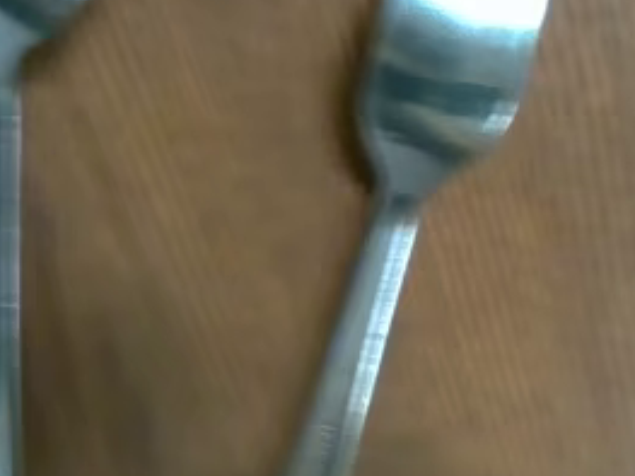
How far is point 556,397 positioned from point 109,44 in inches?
4.75

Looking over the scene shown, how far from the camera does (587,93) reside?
0.15 m

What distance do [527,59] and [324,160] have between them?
4.5 centimetres

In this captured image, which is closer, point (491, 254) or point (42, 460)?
point (491, 254)

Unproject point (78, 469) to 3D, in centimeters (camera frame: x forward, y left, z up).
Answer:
(19.6, 5.7, -5.6)

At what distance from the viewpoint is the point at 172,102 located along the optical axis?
0.526 ft

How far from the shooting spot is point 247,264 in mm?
171

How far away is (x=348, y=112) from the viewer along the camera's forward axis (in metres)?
0.16

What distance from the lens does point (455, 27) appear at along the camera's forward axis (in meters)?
0.15

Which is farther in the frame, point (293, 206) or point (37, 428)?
point (37, 428)

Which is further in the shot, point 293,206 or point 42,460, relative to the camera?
point 42,460

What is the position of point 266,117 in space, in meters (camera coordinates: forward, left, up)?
(0.159, 0.010, 0.024)

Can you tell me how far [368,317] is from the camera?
172 mm

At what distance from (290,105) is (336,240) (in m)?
0.03

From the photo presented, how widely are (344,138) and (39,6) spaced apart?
0.06 metres

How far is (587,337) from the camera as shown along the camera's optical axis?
0.17 m

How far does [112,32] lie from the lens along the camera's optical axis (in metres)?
0.16

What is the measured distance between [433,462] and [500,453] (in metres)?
0.02

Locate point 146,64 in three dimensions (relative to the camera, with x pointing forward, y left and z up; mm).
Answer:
(158, 33, 34)

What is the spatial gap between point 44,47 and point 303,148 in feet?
0.18

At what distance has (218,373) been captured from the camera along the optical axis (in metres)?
0.18
